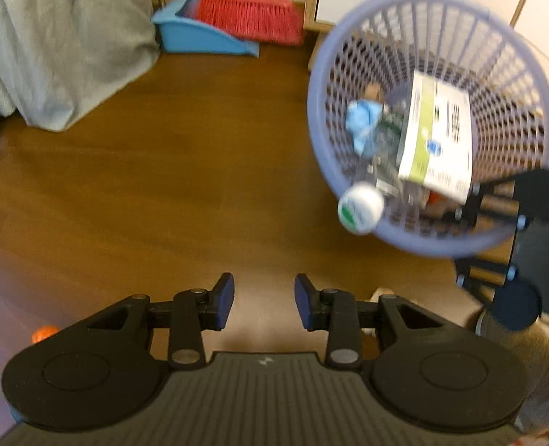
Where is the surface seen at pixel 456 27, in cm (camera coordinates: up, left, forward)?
(18.9, -17.5, 16.9)

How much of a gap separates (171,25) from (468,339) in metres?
0.64

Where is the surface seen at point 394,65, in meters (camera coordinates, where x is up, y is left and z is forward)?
(0.172, -0.130, 0.243)

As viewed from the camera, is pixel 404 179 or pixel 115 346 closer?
pixel 115 346

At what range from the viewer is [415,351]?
6.0 cm

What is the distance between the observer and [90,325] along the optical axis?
7.0cm

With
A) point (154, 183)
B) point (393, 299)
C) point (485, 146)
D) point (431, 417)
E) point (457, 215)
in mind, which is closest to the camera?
point (431, 417)

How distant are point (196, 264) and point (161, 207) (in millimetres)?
89

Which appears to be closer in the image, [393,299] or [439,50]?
[393,299]

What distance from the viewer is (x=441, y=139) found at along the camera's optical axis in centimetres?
19.6

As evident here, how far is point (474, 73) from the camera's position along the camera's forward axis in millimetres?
214

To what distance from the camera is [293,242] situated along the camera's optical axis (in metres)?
0.30

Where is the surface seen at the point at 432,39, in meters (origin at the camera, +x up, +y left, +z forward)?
(0.188, -0.161, 0.198)

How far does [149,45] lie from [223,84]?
209 millimetres

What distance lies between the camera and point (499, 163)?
222mm

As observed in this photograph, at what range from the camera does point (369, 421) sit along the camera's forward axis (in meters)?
0.04

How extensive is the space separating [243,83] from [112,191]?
28.9 cm

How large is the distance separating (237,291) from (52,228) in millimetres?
281

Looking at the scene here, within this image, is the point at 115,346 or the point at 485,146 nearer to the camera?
the point at 115,346

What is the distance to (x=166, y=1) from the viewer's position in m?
0.46

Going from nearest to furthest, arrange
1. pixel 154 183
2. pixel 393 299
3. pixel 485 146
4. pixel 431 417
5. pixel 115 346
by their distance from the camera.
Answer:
pixel 431 417
pixel 115 346
pixel 393 299
pixel 485 146
pixel 154 183

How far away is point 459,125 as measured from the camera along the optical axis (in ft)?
0.66

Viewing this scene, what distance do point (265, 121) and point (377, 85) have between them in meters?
0.19
